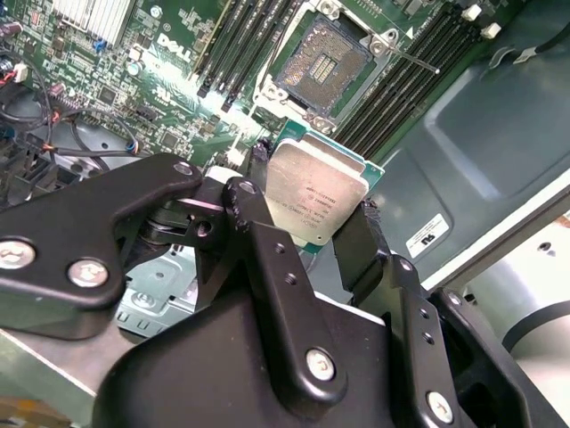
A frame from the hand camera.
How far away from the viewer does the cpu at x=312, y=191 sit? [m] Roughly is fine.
0.15 meters
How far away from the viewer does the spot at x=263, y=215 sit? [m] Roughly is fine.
0.10 meters
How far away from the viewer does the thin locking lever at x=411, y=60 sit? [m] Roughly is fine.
0.26 meters
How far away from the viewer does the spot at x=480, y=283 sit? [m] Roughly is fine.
0.37 meters
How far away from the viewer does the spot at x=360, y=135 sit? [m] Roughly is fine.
0.30 meters
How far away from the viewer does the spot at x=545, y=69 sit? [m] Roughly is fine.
0.21 meters
